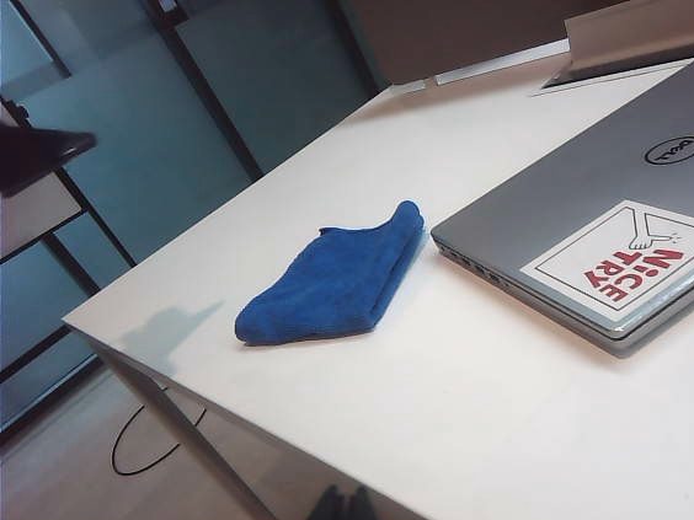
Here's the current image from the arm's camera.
In OpenGL-style texture coordinates with v = 0 at the bottom of the image, which has the greater v, the blue rag near [335, 291] or the laptop near [652, 205]?
the laptop
Setting something down next to the laptop near [652, 205] but not between the blue rag near [335, 291] and the laptop near [652, 205], which side of the laptop near [652, 205] should it go, right or left?
right
When the laptop near [652, 205] is spotted before the blue rag near [335, 291] during a straight side-to-side glance across the photo, toward which side, right or left, is the glance moving?
left
Treating the image as a 2D array with row 0 at the bottom, is the blue rag near [335, 291] in a lower-numbered row than the laptop near [652, 205]?
yes
